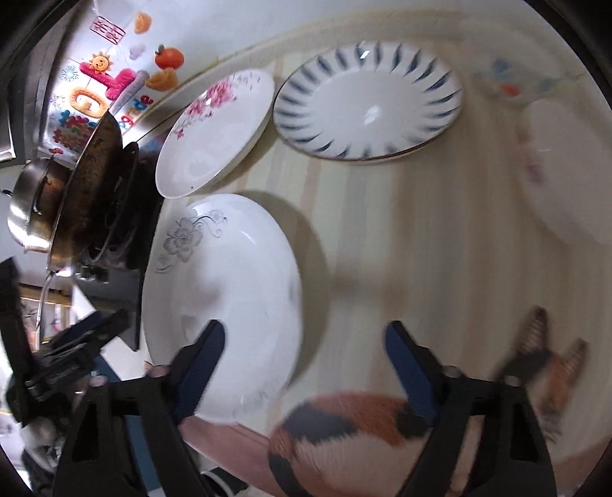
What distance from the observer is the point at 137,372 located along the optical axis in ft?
0.869

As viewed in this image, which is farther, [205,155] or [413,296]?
[205,155]

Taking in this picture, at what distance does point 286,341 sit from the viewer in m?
0.166

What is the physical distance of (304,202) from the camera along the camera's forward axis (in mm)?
189

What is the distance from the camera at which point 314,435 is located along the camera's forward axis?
0.149 m

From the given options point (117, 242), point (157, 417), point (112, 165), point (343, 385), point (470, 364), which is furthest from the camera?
point (117, 242)

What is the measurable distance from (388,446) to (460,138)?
24.3cm

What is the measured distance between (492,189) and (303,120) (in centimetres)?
18.0

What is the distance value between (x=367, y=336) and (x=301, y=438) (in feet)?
0.344

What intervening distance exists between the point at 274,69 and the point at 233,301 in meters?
0.302

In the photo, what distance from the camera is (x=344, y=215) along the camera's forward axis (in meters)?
0.173

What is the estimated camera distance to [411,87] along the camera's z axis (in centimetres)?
16.5

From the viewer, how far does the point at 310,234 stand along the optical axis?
0.597 ft

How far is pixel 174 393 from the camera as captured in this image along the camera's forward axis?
0.064 metres

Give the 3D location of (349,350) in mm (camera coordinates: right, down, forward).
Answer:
(31, 63, 154)

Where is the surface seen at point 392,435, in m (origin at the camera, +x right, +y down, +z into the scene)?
(0.063, 0.127, 0.126)

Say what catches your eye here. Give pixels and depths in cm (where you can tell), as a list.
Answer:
- grey flower [183,240]: 24.2 cm
- steel pot [31,207]
- blue-striped plate [367,103]: 18.1 cm
- dark wok [92,191]
- pink-flowered plate [214,130]: 26.9 cm

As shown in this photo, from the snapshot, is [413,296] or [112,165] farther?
[112,165]
